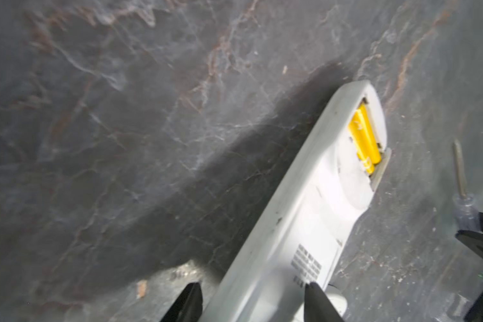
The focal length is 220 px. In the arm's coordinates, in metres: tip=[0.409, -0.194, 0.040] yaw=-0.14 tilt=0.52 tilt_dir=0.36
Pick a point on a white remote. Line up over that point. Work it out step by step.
White remote: pixel (289, 237)
Where the gripper would land: (249, 298)
Gap right in the picture ~ 0.013 m
Gap up in the picture ~ 0.028 m
Picture right, in the arm's axes = (cos(yaw), sin(yaw)) = (cos(-0.14), sin(-0.14)) = (0.990, -0.140)
Picture up, in the arm's axes = (-sin(yaw), cos(yaw)) = (0.140, 0.990)
Move = gap right * picture right + gap up * picture up = 0.013 * (0.990, -0.140) + 0.028 * (0.140, 0.990) = (0.017, 0.026) m
Goal = tip + move = (0.409, -0.194) + (0.017, 0.026) = (0.426, -0.168) m
Distance to move = sqrt(0.017**2 + 0.026**2) = 0.031 m
Lined up before moving (within 0.02 m)? 0.031 >= 0.02, so no
